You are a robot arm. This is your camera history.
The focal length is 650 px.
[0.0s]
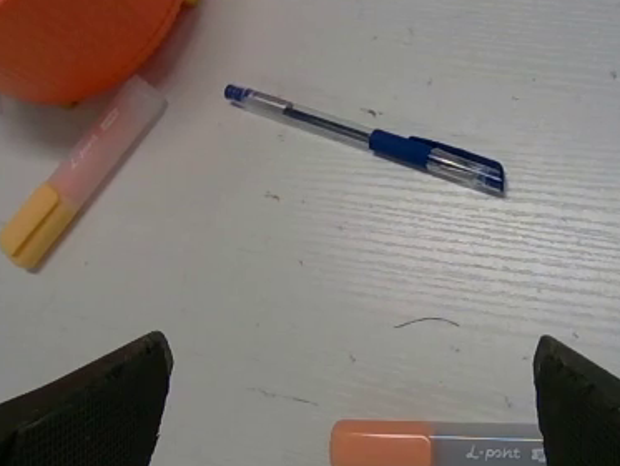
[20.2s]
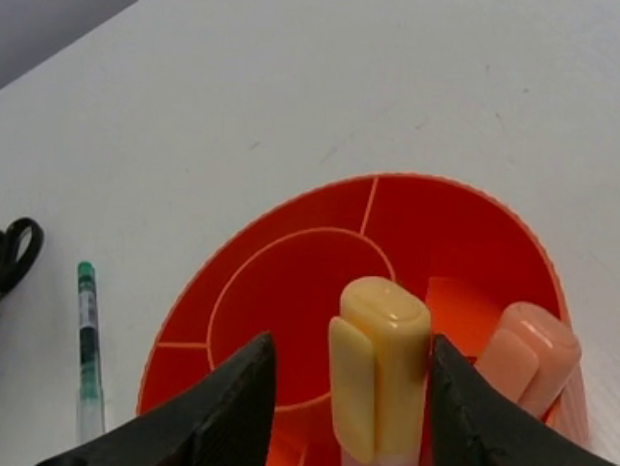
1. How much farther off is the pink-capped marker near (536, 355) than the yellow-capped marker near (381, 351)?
0.022 m
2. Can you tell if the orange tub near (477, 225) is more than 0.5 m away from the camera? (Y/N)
N
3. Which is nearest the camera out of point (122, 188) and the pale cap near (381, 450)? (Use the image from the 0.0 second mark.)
the pale cap near (381, 450)
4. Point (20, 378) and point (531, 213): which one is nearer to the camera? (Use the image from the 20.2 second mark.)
point (531, 213)
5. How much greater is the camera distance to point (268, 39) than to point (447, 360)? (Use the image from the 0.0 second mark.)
0.072 m
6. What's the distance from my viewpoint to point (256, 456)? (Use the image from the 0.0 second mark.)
0.293 m
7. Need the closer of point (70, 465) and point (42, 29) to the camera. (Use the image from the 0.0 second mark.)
point (70, 465)
